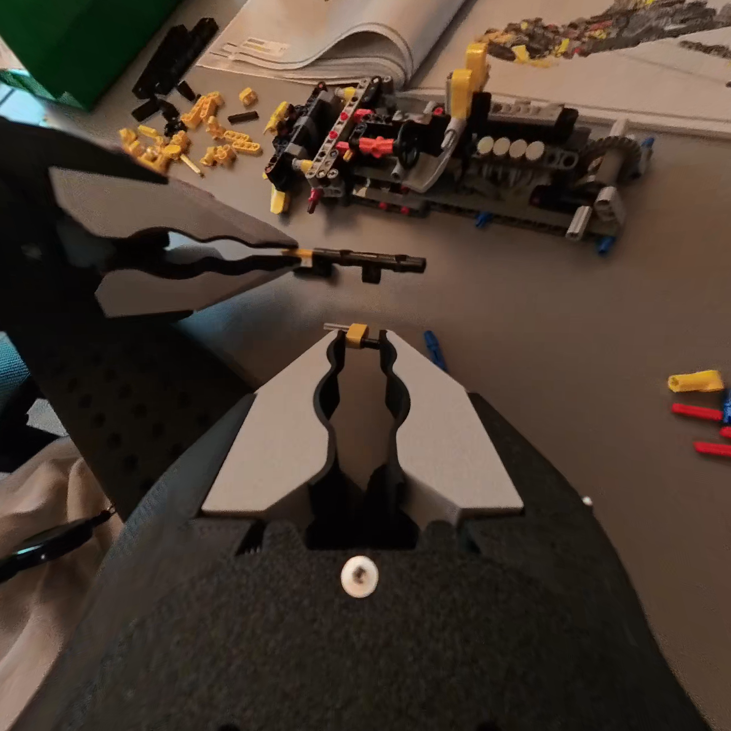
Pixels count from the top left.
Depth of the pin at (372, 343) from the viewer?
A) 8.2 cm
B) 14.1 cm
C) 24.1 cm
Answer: B
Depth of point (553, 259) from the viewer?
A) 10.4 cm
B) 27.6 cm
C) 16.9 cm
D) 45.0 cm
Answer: C
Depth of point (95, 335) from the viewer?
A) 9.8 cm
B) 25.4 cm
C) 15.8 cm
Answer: C
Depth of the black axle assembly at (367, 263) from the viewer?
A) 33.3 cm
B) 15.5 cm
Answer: B
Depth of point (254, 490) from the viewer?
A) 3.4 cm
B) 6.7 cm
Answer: B
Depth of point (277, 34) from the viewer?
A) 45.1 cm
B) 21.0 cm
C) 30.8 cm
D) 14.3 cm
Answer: C
